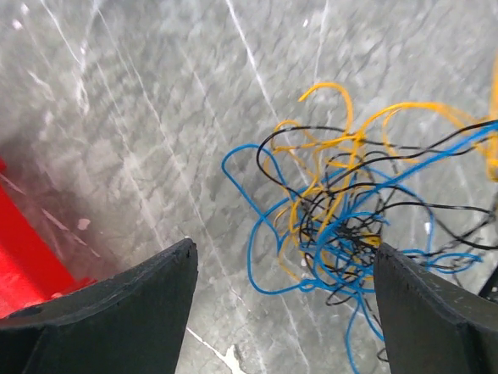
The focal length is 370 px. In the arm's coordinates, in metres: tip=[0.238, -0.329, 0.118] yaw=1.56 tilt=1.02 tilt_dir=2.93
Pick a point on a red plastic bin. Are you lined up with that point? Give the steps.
Red plastic bin: pixel (6, 275)
Spot straight below the gripper: (244, 246)
Gap right in the image ≈ -0.106 m
Gap up in the image ≈ -0.011 m
Image right, in the arm's axes = (cos(yaw), sin(yaw)) = (cos(1.56), sin(1.56)) = (0.011, 1.000)
Image up, in the arm's axes = (-sin(yaw), cos(yaw)) = (-1.000, 0.011)
Move = gap right × image right + gap up × image up = -0.106 × (0.011, 1.000) + (-0.011) × (-1.000, 0.011) = (0.010, -0.106) m
Goal = tip + move = (0.238, -0.329) + (0.010, -0.106) = (0.248, -0.435) m
Length of the move = √(0.010² + (-0.106)²) = 0.106 m
Lined up (within 0.02 m)? 0.106 ≥ 0.02, so no
